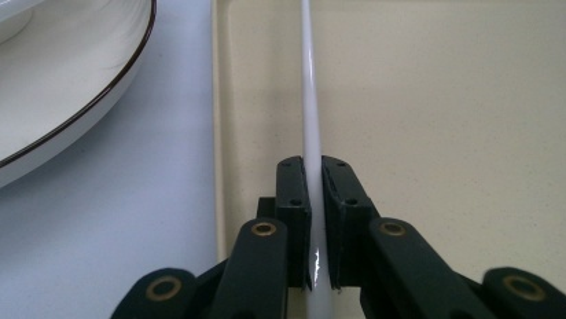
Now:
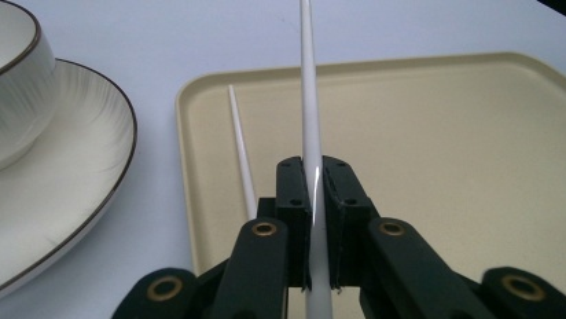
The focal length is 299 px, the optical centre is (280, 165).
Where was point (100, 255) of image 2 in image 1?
[97, 175]
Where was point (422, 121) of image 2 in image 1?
[543, 59]
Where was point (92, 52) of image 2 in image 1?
out of view
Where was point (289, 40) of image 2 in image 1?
out of view
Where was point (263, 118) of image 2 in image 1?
[323, 31]
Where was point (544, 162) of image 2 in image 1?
out of view
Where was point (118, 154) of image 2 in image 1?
[131, 48]
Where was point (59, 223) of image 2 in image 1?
[48, 127]
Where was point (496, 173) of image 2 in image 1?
out of view
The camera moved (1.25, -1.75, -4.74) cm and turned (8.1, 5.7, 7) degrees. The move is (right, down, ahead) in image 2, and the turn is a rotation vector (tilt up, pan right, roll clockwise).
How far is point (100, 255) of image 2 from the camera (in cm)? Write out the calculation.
In image 1: (97, 175)
Lens distortion: small
Without the rotation = (97, 175) rotated by (-8.1, -5.7, -7) degrees = (54, 246)
Disparity in x = 54 - 100 = -46 px
Pixels from centre = 54 - 280 = -226 px
Depth = (focal length * move right - pixels from centre * move ahead) / disparity = (299 * 1.25 - (-226) * (-4.74)) / (-46) = (373.75 - 1071.24) / (-46) = -697.49 / (-46) = 15.2 cm
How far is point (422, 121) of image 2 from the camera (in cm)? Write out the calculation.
In image 1: (543, 59)
Lens distortion: small
Without the rotation = (543, 59) rotated by (-8.1, -5.7, -7) degrees = (474, 85)
Disparity in x = 474 - 422 = 52 px
Pixels from centre = 474 - 280 = 194 px
Depth = (focal length * move right - pixels from centre * move ahead) / disparity = (299 * 1.25 - 194 * (-4.74)) / 52 = (373.75 - (-919.56)) / 52 = 1293.31 / 52 = 24.9 cm
